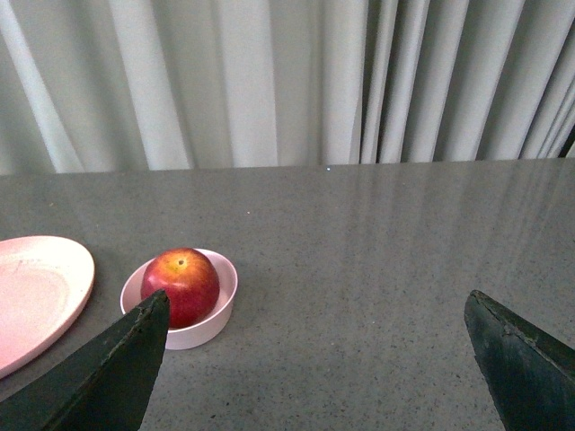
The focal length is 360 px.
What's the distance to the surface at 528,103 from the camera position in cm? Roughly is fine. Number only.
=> 66
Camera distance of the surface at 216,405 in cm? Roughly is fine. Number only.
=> 31
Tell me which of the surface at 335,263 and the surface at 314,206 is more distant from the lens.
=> surface at 314,206
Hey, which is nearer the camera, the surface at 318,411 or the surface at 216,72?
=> surface at 318,411
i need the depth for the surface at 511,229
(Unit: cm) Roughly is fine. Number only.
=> 54
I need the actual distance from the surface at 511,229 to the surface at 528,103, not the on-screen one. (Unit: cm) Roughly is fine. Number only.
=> 28
